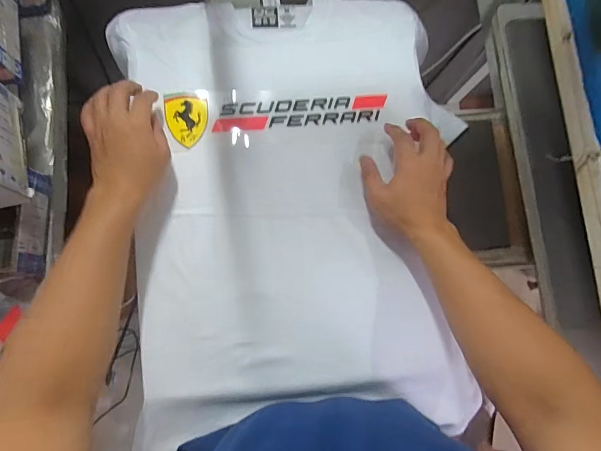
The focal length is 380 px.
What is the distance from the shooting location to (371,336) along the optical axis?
1.635ft

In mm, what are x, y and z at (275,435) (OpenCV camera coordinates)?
(-22, 184, 331)

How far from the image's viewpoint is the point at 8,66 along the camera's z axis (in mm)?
536

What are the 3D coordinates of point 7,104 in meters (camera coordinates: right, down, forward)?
(-0.404, -0.166, 0.519)

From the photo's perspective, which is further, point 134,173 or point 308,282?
point 308,282

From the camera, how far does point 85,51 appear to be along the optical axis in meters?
0.81

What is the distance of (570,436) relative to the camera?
11.35 inches

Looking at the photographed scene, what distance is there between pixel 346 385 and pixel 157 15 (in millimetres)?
584

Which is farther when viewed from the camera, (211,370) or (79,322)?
(211,370)

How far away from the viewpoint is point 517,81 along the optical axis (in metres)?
0.62

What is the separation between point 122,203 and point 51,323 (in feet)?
0.47

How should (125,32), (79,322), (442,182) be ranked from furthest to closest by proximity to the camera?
(125,32), (442,182), (79,322)

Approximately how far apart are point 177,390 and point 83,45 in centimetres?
74.0

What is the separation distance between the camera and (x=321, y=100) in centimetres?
54.9

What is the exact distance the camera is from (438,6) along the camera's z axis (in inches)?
41.87

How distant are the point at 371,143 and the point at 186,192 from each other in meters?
0.27

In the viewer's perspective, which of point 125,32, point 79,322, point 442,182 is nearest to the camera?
point 79,322

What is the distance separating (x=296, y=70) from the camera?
56.1cm

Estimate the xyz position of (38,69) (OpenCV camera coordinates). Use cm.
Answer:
(-45.5, -27.0, 65.7)

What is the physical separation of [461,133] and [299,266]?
38.1 cm

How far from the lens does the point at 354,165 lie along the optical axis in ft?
1.76

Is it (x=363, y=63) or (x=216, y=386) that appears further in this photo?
(x=363, y=63)

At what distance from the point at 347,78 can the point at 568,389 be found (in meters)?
0.45
